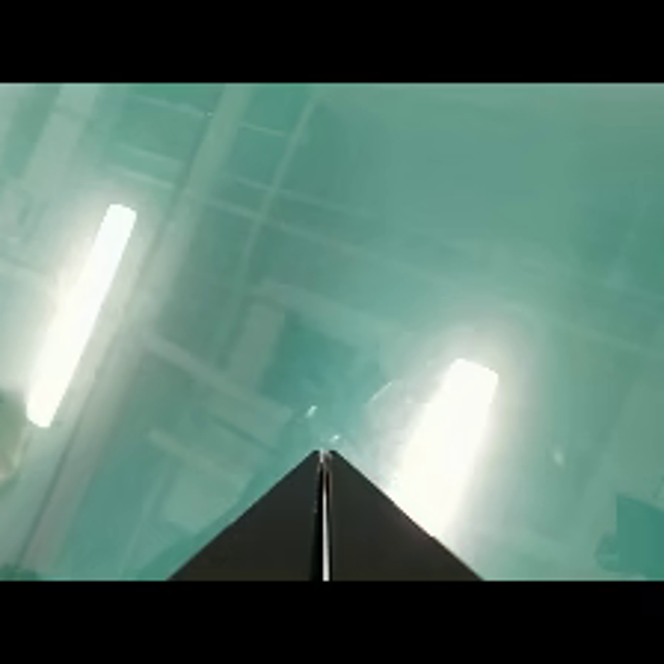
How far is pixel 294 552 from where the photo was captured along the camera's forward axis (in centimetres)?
11.2

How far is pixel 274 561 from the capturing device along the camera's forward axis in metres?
0.11

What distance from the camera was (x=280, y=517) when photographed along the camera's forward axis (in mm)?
127

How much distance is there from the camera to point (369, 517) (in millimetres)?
129

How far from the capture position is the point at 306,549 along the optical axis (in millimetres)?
114

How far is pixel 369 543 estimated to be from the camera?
12.0 centimetres

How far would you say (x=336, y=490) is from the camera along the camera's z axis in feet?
0.47
